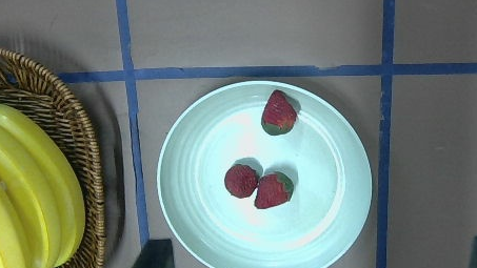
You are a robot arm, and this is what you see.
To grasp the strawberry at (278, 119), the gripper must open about three centimetres.
